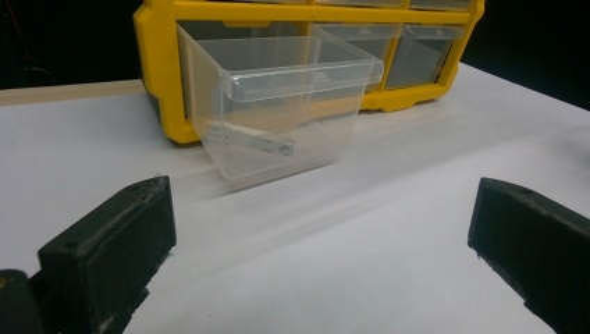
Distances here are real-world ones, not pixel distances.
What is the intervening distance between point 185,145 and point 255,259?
0.461 feet

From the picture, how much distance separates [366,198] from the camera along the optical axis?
0.252 metres

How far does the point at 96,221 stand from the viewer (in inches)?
2.39

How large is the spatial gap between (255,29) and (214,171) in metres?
0.124

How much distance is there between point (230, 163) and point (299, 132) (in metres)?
0.056

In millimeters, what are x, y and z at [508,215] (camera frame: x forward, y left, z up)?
(75, -54, -12)

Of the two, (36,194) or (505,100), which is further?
(505,100)

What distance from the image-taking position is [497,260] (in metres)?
0.079

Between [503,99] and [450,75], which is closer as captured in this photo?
[450,75]

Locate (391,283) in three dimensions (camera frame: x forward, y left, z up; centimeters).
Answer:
(18.9, -6.2, -7.3)

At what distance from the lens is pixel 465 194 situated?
0.896 ft

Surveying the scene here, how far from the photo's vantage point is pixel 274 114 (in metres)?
0.206

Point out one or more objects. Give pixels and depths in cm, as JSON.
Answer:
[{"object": "cabinet", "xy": [157, 77], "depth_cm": 22.6}, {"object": "pulled-out drawer", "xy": [278, 113], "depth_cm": 20.7}]

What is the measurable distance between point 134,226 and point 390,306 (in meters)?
0.160

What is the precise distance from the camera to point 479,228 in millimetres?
83

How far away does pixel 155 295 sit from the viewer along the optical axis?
16.4cm

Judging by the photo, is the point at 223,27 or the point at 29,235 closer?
the point at 29,235

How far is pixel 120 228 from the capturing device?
6.1cm
